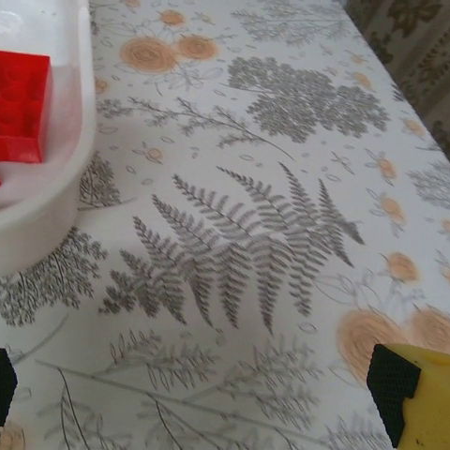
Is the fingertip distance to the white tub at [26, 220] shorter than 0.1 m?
yes

